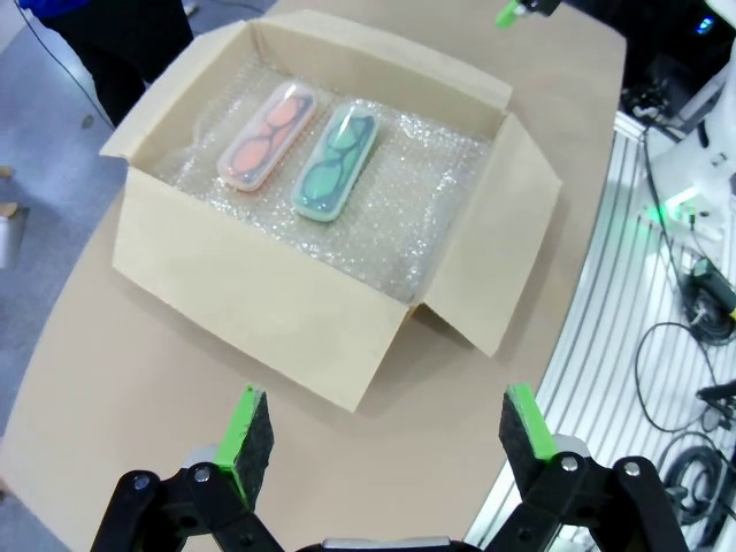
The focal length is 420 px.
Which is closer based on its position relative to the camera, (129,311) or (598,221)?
(129,311)

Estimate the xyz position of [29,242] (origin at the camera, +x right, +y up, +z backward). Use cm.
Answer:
(-151.9, 18.1, -142.2)

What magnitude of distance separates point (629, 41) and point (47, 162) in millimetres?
2717

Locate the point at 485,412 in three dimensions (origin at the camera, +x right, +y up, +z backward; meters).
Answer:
(0.132, -0.145, -0.439)

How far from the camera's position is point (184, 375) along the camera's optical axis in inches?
17.34

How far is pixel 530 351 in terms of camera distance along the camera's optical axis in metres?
0.457

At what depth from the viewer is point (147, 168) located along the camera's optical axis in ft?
1.457

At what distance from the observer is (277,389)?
440 mm

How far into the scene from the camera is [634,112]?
1513mm

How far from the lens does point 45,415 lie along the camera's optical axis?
417 mm

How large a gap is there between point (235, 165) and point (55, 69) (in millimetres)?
2324

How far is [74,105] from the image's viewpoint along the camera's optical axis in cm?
161.7

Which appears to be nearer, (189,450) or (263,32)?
(189,450)

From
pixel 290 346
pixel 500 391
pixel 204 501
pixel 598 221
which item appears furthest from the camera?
pixel 598 221

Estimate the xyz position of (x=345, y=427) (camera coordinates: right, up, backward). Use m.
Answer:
(-0.024, -0.156, -0.432)

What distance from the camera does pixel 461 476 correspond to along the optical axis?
1.375ft

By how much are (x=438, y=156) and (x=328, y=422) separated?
343 millimetres

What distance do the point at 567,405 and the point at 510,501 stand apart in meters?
0.175

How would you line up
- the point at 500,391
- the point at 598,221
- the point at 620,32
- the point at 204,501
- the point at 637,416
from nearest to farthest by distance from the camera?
the point at 204,501, the point at 500,391, the point at 637,416, the point at 598,221, the point at 620,32

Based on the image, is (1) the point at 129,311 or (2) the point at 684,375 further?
(2) the point at 684,375

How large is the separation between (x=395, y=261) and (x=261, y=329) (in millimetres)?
166

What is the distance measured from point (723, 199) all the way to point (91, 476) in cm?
113.3

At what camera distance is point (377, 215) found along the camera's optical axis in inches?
19.08
